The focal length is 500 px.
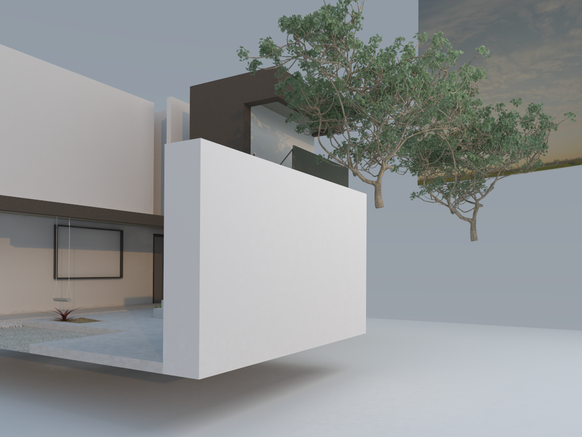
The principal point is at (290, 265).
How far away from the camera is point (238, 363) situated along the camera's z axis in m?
5.44

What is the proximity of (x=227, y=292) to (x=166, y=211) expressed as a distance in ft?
3.42

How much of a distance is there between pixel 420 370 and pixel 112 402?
16.3ft

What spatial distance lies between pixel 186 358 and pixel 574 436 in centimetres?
408

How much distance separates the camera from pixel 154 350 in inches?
232

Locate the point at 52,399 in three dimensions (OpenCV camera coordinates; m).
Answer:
(-3.11, 1.74, 6.55)

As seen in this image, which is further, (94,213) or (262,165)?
(94,213)

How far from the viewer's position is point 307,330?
22.2 feet

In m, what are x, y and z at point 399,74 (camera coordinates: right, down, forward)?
(1.79, -3.17, 8.30)

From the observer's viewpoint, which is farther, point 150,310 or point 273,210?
point 150,310

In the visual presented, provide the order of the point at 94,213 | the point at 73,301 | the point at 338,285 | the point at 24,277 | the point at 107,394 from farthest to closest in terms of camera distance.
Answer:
the point at 73,301, the point at 24,277, the point at 94,213, the point at 338,285, the point at 107,394

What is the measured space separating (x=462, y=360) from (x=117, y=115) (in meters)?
10.5

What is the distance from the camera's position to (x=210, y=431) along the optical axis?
5.31 m

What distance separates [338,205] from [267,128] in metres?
6.40

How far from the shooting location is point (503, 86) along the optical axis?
20.1 m

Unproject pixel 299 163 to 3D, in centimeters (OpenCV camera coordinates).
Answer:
(20, -253, 1232)

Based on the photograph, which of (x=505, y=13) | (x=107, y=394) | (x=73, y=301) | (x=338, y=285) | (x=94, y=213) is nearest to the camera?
(x=107, y=394)

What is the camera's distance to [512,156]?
16.0 metres

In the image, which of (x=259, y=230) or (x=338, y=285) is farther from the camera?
(x=338, y=285)

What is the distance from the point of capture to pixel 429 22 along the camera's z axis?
22.3 metres

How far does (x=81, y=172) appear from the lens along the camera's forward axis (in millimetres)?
12469

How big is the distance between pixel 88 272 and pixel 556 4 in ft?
62.2

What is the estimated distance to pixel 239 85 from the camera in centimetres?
1235
